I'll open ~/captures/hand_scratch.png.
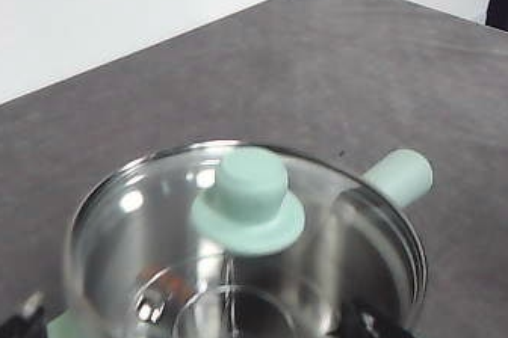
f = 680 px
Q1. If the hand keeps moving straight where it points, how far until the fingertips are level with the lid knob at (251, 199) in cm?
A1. 15.2cm

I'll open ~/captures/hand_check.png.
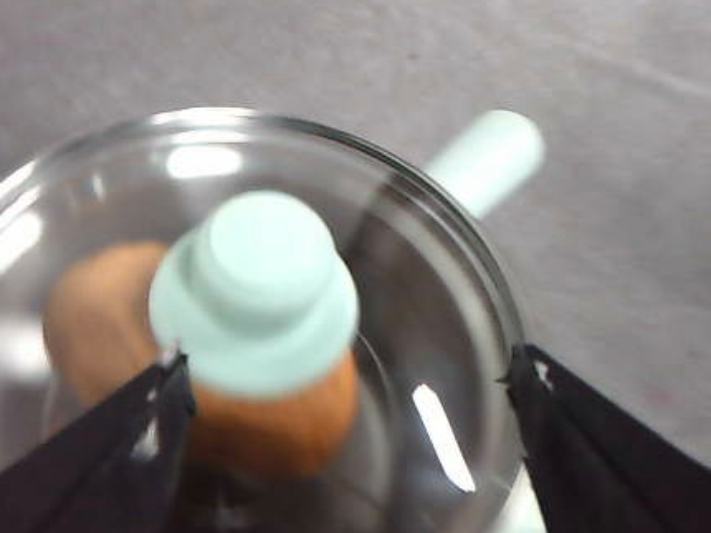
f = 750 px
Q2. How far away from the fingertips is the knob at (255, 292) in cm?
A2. 4.4cm

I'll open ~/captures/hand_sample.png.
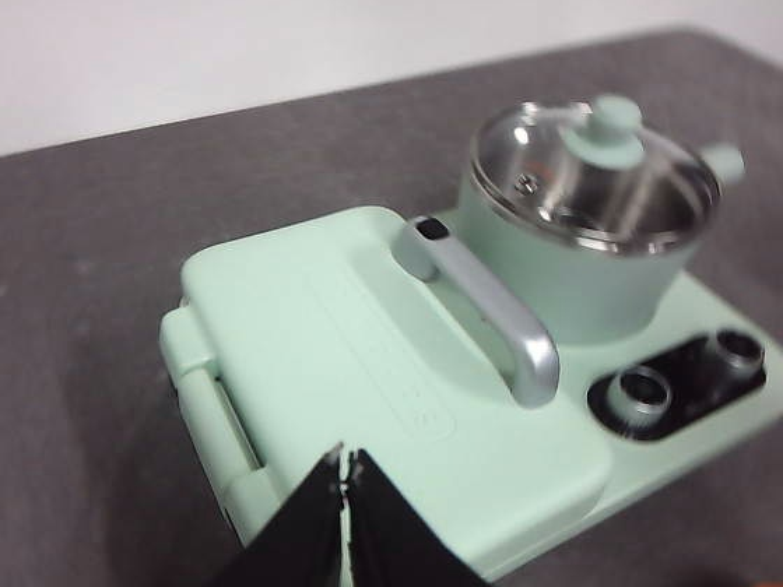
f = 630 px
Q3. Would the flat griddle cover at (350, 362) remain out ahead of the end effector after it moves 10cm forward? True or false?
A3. true

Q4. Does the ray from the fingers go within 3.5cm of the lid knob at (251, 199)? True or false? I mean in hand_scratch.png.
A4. false

